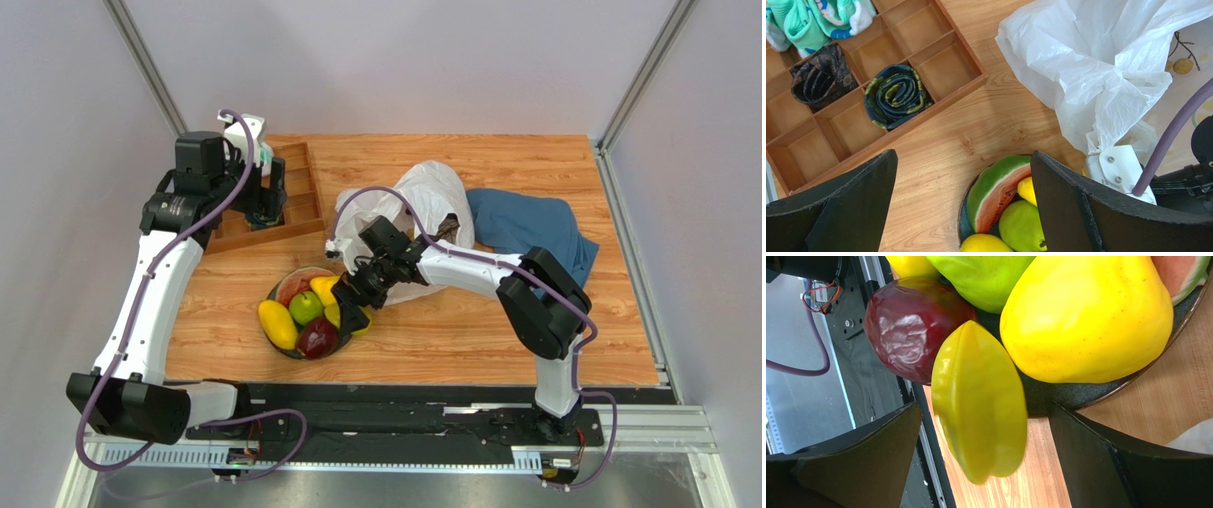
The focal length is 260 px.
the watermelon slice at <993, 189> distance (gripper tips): 0.22 meters
